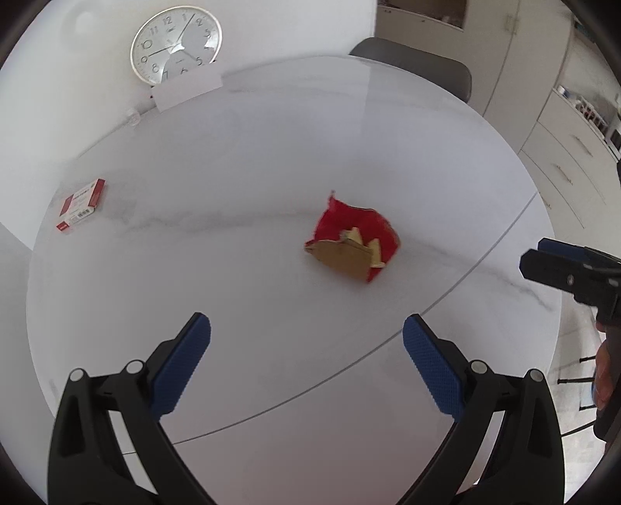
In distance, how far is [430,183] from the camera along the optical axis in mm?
326

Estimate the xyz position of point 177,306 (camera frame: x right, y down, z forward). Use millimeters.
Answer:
(-150, 62, 244)

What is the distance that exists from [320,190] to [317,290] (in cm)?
14.0

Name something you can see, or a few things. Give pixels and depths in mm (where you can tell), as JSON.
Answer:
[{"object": "wall clock", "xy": [177, 45]}, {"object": "grey chair", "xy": [415, 66], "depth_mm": 593}, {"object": "round white table", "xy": [233, 163], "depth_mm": 350}, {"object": "white card", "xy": [188, 91], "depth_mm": 474}]

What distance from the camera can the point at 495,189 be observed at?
12.87 inches

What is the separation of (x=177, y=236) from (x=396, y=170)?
13.15 inches

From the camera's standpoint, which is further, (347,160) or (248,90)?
(248,90)

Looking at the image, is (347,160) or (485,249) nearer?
(485,249)

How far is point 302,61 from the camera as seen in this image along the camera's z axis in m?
0.594

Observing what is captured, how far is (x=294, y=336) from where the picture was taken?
230 millimetres

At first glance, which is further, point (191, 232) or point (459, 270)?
point (191, 232)

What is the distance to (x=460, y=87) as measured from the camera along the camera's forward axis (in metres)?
0.549

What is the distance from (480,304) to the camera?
0.772ft

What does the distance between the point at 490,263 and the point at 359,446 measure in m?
0.283

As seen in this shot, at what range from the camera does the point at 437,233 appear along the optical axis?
0.283 metres

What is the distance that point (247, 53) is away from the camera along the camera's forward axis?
527 mm

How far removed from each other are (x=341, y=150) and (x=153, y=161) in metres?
0.357

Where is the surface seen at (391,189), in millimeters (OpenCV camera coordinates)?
(121, -91, 317)
